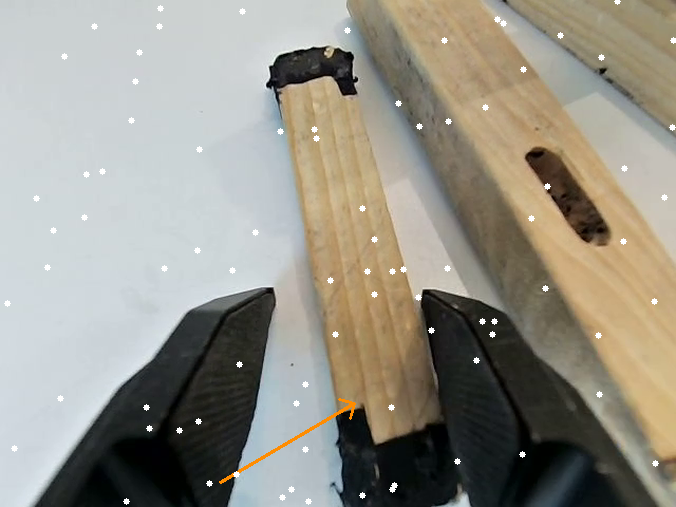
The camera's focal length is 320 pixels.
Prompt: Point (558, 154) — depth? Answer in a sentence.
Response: The distance between the lens and point (558, 154) is 9.0 centimeters.

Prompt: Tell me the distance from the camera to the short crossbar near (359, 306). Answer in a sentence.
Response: The distance from the camera to the short crossbar near (359, 306) is 9.0 centimeters.

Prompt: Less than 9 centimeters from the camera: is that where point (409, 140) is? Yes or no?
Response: no

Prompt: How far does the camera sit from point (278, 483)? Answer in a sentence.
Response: Looking through the camera, point (278, 483) is about 8.8 centimeters away.

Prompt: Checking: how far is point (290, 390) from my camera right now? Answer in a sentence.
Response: The camera is separated from point (290, 390) by 9.8 centimeters.

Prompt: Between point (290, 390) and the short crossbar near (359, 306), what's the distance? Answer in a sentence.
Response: The distance of point (290, 390) from the short crossbar near (359, 306) is about 3.4 centimeters.

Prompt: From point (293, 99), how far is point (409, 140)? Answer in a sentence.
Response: The straight-line distance between point (293, 99) and point (409, 140) is 4.7 centimeters.

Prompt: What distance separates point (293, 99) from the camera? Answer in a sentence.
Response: Judging by eye, point (293, 99) is 11.6 centimeters from the camera.

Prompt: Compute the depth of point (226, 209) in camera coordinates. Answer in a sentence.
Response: The distance from the camera to point (226, 209) is 11.9 centimeters.

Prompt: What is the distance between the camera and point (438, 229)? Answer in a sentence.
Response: Along the camera's viewing axis, point (438, 229) is 11.6 centimeters out.

